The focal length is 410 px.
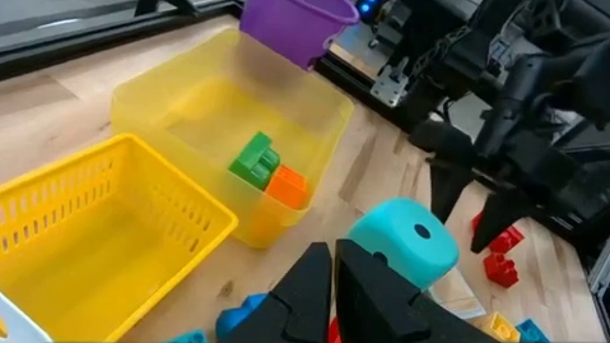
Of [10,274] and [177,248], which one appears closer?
[10,274]

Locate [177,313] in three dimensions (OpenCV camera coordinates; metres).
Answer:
(-0.092, 0.102, 0.292)

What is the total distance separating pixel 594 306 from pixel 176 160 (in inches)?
24.47

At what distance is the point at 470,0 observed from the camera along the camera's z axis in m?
1.236

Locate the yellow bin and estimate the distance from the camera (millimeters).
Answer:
[217, 93], 524 millimeters

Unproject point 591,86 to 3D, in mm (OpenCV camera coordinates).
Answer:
(237, -71, 348)

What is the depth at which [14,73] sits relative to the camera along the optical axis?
37.8 cm

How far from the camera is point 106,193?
1.061ft

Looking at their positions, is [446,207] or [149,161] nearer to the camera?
[149,161]

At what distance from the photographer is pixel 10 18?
1919mm

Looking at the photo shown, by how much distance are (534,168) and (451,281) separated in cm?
16.2

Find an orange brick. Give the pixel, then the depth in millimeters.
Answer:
(287,188), 355 millimeters

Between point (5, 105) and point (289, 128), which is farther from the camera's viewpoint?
point (289, 128)

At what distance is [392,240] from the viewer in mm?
267

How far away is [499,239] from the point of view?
1.852ft

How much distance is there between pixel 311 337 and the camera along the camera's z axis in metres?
0.058

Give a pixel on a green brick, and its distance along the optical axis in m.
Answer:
(254, 157), 0.409 m

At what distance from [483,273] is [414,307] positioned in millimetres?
509

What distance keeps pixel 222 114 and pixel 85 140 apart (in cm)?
16.8

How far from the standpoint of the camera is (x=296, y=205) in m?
0.354
